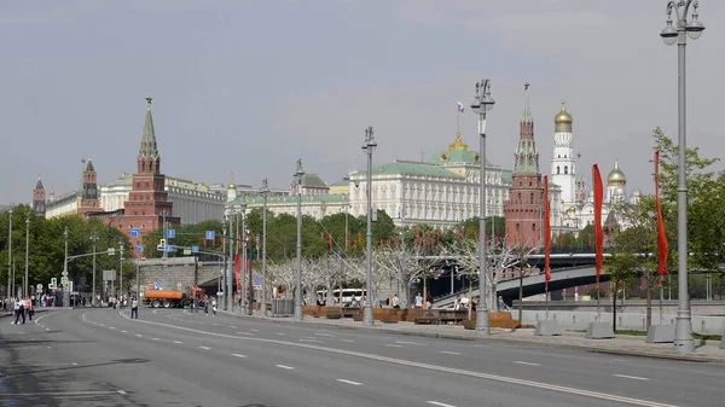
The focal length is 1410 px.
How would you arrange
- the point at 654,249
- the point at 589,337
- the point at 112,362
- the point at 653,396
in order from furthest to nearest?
the point at 654,249 → the point at 589,337 → the point at 112,362 → the point at 653,396

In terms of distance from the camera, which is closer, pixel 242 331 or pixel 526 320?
pixel 242 331

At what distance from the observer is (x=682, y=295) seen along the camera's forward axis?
1391 inches

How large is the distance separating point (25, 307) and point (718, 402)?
2478 inches

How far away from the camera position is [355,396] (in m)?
23.6

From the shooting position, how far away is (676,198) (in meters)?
54.5

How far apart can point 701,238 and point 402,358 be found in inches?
784

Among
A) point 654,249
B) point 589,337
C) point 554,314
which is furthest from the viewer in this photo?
point 554,314

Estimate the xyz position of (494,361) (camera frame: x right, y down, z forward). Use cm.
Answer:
(315, 377, 3362)

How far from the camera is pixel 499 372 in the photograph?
95.9 feet

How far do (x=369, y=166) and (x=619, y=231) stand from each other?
12.9 meters

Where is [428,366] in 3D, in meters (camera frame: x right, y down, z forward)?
(1.45, 3.60, 31.17)

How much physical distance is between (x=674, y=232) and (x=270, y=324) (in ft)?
84.6

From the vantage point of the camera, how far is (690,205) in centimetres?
5300

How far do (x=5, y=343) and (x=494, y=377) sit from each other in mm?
24401

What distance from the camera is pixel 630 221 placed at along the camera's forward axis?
2635 inches

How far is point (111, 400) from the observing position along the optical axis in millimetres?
23266

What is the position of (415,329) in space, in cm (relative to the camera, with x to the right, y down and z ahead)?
(226, 539, 6056)

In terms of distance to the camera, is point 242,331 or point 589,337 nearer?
point 589,337

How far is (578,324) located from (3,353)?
131 feet

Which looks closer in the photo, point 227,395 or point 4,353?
point 227,395

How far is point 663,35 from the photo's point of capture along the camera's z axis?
35.5 metres

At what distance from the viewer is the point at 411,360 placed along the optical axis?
34.1m
